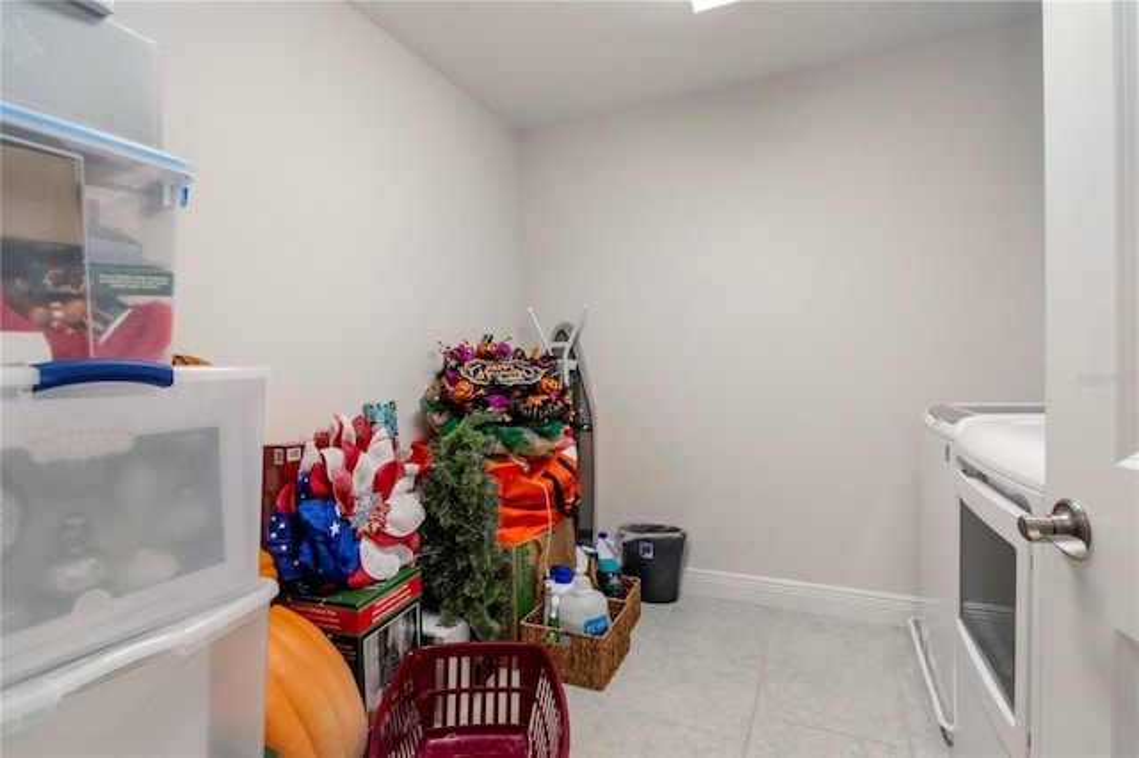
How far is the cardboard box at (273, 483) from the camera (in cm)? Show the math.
Endpoints: (268, 445), (265, 549)
Actual size ~ 27.6 cm
Size in the image = sqrt((268 - 265)**2 + (549 - 445)**2) = 104 px
Focal length ~ 530 px
Depth = focal length * actual size / size in the image = 530 * 27.6 / 104 = 140.7 cm
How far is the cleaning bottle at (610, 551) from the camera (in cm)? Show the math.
Endpoints: (599, 531), (620, 568)
Actual size ~ 19.1 cm
Size in the image = sqrt((620 - 599)**2 + (568 - 531)**2) = 43 px
Depth = focal length * actual size / size in the image = 530 * 19.1 / 43 = 235.4 cm
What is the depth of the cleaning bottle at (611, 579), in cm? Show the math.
Endpoints: (607, 556), (612, 597)
Actual size ~ 17.0 cm
Size in the image = sqrt((612 - 607)**2 + (597 - 556)**2) = 41 px
Depth = focal length * actual size / size in the image = 530 * 17.0 / 41 = 219.8 cm
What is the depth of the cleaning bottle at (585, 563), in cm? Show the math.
Endpoints: (590, 545), (592, 585)
Actual size ~ 17.0 cm
Size in the image = sqrt((592 - 590)**2 + (585 - 545)**2) = 40 px
Depth = focal length * actual size / size in the image = 530 * 17.0 / 40 = 225.2 cm
